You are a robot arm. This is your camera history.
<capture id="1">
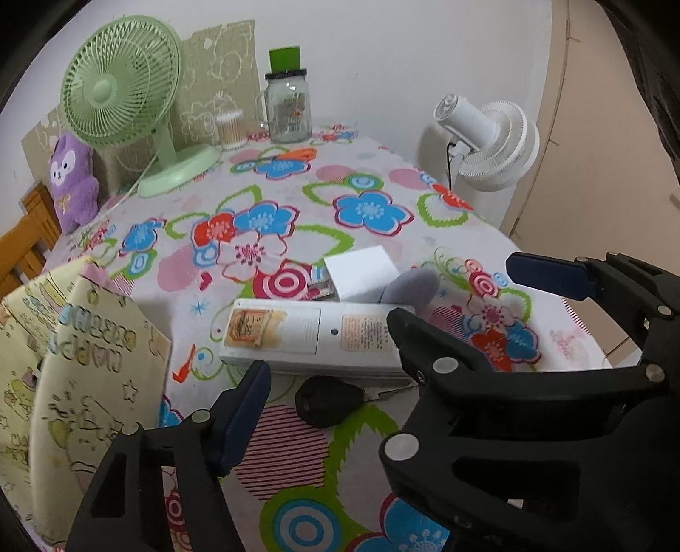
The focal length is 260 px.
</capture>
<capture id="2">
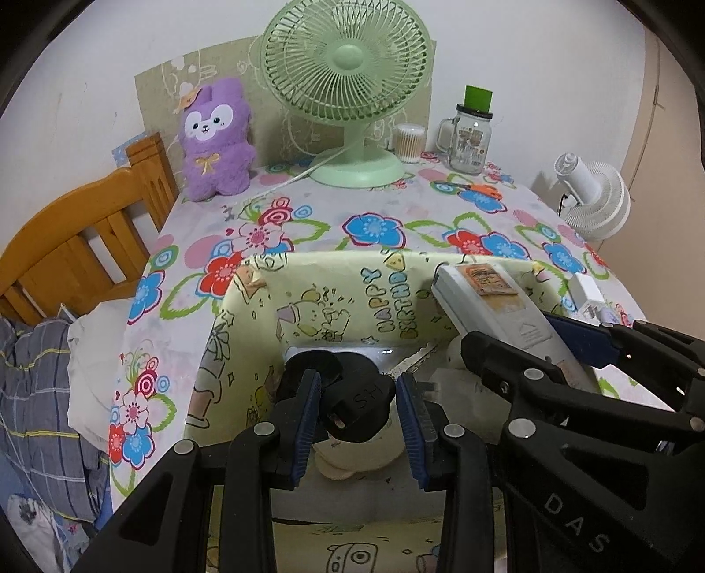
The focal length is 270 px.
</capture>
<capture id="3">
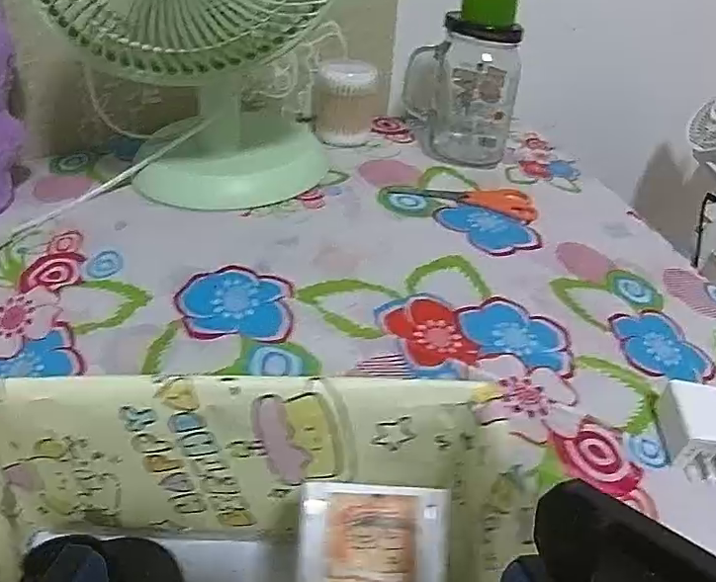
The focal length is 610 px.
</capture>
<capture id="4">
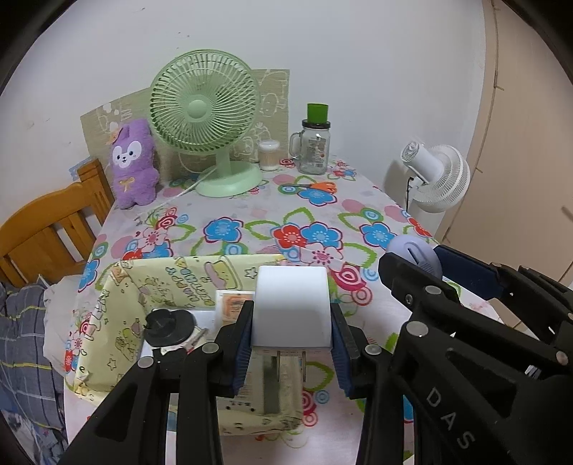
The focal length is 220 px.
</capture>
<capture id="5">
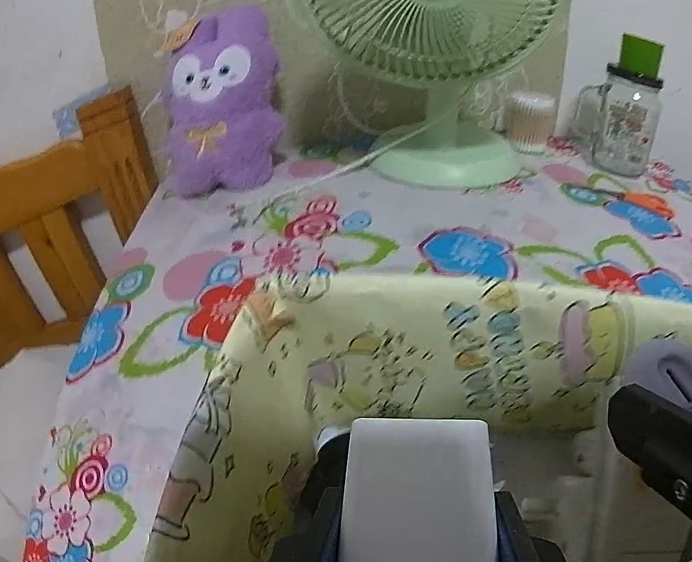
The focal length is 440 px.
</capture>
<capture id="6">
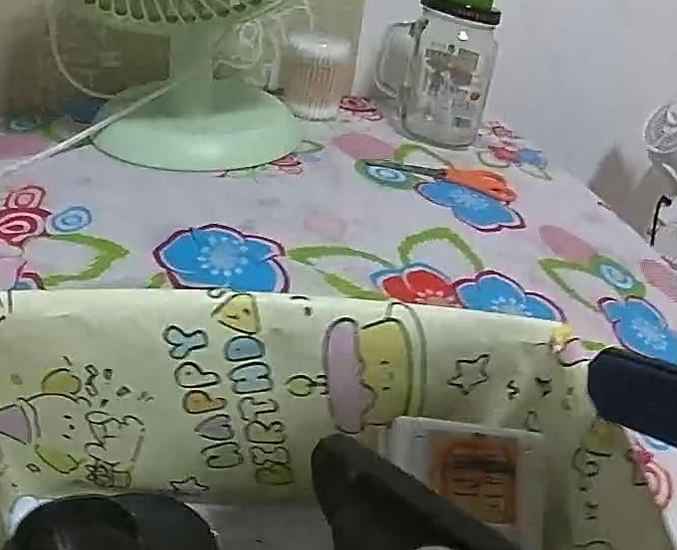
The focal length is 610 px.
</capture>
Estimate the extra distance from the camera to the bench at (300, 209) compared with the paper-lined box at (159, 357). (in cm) 25.2
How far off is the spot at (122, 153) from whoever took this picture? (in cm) 44.0
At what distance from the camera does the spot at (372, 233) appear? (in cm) 40.3
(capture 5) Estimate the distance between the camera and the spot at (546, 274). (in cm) 30.3
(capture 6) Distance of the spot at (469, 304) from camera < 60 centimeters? yep
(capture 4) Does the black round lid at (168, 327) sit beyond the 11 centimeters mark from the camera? yep
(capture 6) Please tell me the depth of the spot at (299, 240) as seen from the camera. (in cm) 37.8
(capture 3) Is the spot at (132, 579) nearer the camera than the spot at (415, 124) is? yep
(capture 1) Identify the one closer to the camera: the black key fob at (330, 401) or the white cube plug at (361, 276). black key fob
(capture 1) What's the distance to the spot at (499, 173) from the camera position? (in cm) 48.5
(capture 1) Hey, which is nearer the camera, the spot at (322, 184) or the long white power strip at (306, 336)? long white power strip at (306, 336)
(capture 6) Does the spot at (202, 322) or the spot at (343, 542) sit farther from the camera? spot at (202, 322)
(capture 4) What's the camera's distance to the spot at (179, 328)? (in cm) 22.3
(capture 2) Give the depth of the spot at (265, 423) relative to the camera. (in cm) 7.8
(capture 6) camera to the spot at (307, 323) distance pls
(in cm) 16.6
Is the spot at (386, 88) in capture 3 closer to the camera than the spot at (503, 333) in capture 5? nope
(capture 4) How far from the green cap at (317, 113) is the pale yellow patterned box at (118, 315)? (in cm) 53.8
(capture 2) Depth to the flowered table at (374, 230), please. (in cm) 32.4
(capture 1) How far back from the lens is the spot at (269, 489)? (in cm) 11.1
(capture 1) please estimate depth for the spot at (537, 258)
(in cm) 10.9
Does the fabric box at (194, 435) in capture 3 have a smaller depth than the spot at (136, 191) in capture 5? yep
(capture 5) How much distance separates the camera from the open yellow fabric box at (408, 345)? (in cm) 16.2
